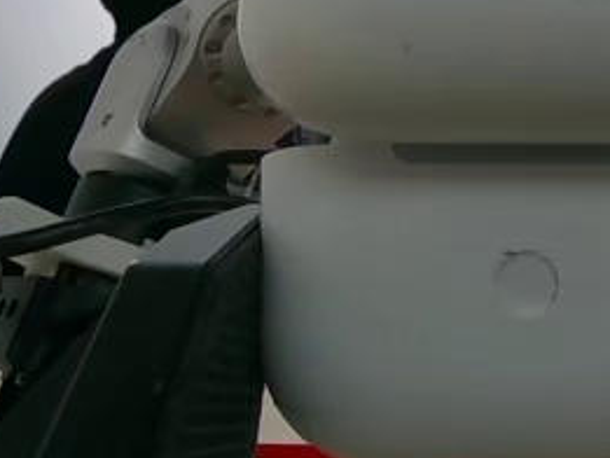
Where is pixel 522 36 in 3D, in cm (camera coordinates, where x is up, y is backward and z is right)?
(1.6, -7.5, 1.8)

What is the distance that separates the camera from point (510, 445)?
0.085 m

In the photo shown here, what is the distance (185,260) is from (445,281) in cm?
2.3

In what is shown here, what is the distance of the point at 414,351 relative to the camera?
0.085 m

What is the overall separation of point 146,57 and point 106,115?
0.085 feet

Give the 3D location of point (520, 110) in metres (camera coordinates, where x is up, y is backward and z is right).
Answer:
(0.010, -0.078, 0.019)

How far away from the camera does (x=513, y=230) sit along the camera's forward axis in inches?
3.29

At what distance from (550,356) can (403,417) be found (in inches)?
0.58

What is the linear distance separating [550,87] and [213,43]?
241mm

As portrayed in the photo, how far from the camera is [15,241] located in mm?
256

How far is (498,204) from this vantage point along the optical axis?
8.4 cm

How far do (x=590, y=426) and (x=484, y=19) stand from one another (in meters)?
0.038

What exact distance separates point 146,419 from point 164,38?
10.93 inches

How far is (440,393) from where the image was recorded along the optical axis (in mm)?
85

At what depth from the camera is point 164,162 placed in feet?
1.070

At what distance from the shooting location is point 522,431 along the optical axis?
85mm

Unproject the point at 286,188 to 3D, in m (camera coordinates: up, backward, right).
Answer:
(0.004, -0.091, -0.002)

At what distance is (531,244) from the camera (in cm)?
8.3
